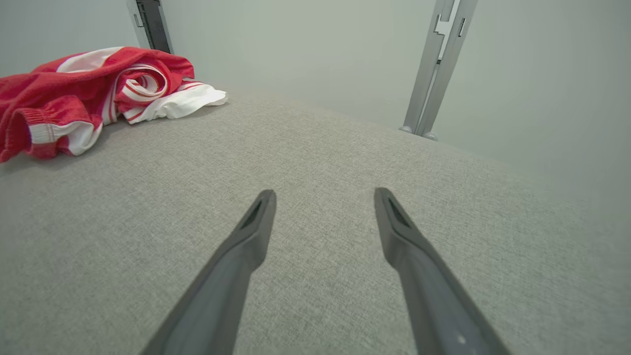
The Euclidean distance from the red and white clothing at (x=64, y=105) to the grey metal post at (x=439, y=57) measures 0.66 m.
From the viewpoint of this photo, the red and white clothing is 0.25 m away.
